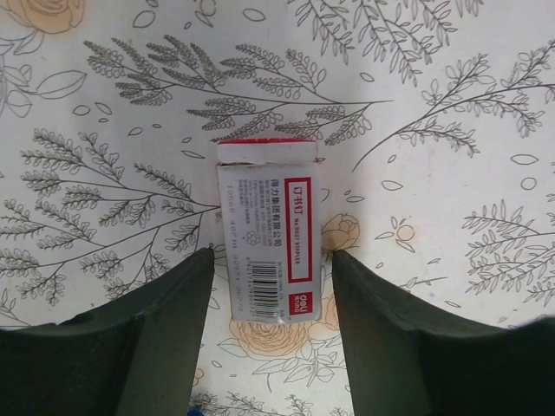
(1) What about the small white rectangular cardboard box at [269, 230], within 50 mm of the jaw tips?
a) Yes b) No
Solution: a
